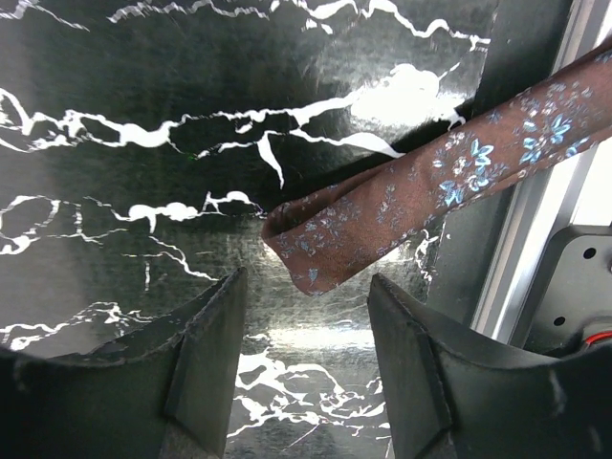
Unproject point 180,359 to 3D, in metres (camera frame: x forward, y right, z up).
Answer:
(0.076, -0.027, -0.026)

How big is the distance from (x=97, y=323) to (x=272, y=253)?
95 millimetres

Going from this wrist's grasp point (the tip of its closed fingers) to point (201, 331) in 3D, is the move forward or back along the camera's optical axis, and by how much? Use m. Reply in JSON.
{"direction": "back", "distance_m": 0.059}

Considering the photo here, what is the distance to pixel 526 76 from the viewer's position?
15.1 cm

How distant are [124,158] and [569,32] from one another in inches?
7.23

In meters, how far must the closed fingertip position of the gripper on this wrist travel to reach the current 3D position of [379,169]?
0.054

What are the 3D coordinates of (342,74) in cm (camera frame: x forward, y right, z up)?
(14.3, 1.3, 6.1)

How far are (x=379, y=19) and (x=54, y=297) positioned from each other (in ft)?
0.615

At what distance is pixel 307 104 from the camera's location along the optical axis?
147 mm

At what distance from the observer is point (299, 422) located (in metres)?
0.226

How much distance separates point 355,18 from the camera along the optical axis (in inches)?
5.34

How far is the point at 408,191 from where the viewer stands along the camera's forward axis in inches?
5.71

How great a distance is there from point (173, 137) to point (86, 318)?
10.3 centimetres

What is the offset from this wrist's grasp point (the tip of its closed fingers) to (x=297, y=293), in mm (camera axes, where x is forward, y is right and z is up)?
(36, -4, -10)

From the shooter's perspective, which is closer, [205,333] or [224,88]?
[205,333]

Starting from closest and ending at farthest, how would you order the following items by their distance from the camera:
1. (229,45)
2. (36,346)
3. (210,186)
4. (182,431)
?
(182,431) < (229,45) < (210,186) < (36,346)

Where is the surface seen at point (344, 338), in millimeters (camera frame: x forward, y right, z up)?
(200, 19, -56)

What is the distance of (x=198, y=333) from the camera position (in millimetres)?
89

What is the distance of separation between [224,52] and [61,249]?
11.2cm

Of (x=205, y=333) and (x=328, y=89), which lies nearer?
(x=205, y=333)

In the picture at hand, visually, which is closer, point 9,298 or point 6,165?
point 6,165

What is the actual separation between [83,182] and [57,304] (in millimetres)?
66

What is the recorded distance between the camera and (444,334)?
8.7 cm

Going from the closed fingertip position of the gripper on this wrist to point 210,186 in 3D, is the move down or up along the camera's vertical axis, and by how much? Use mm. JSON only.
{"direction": "up", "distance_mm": 39}

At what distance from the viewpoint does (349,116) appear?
0.150 m

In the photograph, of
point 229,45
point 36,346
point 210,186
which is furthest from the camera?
point 36,346

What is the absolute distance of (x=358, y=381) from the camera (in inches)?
8.45
